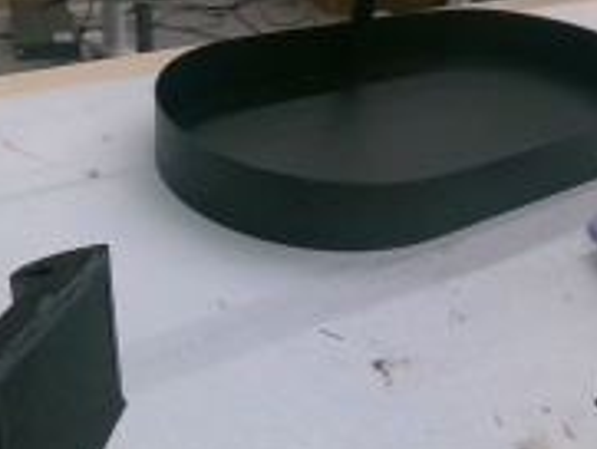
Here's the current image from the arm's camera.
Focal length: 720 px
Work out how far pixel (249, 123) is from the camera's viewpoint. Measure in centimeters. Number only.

36.8

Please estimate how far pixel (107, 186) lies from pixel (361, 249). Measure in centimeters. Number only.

11.2

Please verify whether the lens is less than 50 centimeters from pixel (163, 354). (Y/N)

Y

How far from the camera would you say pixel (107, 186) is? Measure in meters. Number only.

0.307

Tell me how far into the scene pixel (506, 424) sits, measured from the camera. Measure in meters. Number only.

0.211

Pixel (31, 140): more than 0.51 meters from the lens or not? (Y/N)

N

